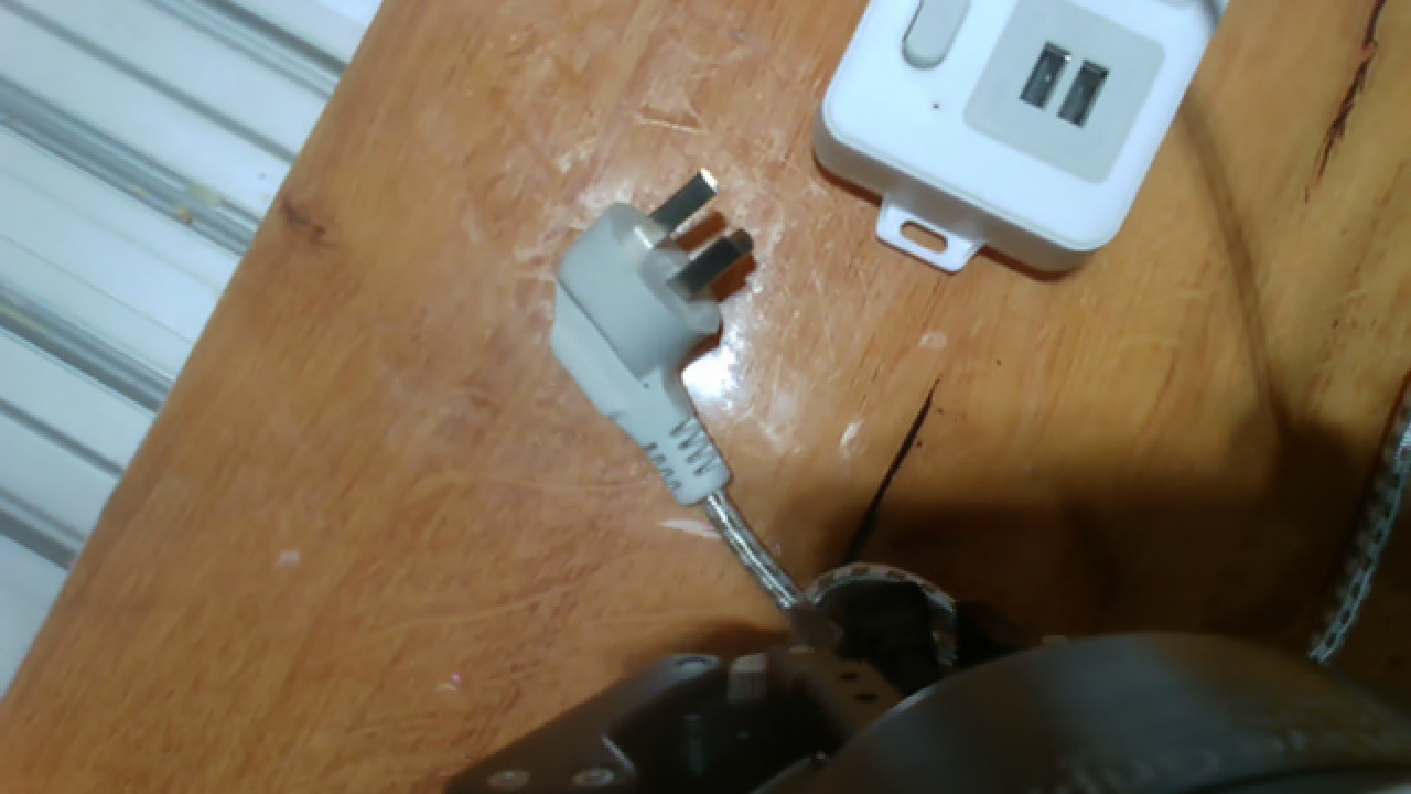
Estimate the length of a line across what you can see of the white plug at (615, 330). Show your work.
Real span ≈ 3.3 cm
Opposite edges: (555, 325), (704, 339)
Span in the image = sqrt((704 - 555)^2 + (339 - 325)^2) = 150 px
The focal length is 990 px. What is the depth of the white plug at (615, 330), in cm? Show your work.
Distance from the camera = focal length * real span / span in the image = 990 * 3.3 / 150 = 21.8 cm
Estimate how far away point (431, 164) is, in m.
0.25
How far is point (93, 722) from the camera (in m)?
0.25
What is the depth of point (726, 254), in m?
0.22
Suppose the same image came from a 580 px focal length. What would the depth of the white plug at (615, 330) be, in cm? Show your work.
Distance from the camera = focal length * real span / span in the image = 580 * 3.3 / 150 = 12.8 cm
